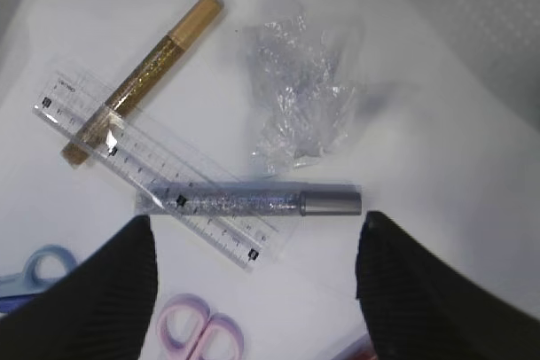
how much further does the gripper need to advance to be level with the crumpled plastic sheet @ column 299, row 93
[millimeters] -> 134 millimeters
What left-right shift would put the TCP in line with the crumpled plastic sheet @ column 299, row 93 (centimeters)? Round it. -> right by 3 centimeters
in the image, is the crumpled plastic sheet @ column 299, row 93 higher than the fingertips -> yes
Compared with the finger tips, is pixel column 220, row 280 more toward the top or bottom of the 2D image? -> bottom
